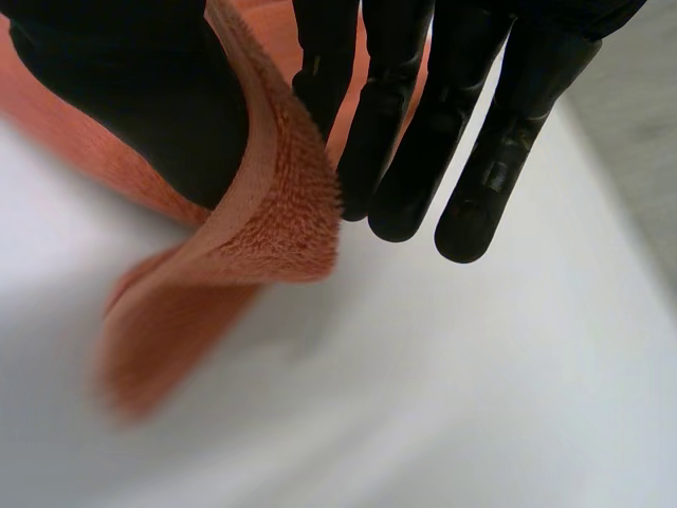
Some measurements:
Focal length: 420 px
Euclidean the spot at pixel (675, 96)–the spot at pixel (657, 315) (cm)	26.8
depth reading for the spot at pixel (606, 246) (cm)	46.8
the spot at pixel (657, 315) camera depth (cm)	46.9
